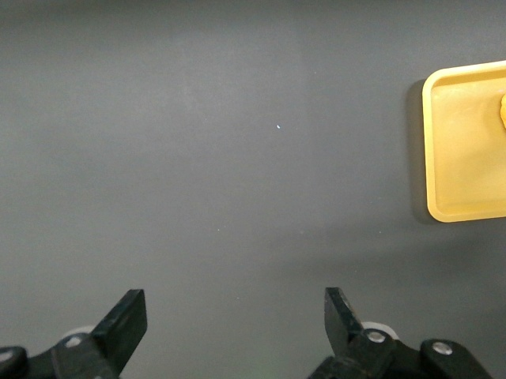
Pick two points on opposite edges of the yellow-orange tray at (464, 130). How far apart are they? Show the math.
Actual span ≈ 26.5 cm
Edge pixels: (464, 66), (464, 220)
Apparent span = 220 − 66 = 154 px
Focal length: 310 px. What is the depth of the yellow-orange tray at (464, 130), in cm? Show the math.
Depth = focal length × actual span ÷ apparent span = 310 × 26.5 ÷ 154 = 53.3 cm
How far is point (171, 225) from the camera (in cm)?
60.6
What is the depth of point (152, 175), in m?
0.590
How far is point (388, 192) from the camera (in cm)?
57.0
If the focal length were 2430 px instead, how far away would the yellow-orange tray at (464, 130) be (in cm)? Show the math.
Depth = focal length × actual span ÷ apparent span = 2430 × 26.5 ÷ 154 = 418.1 cm
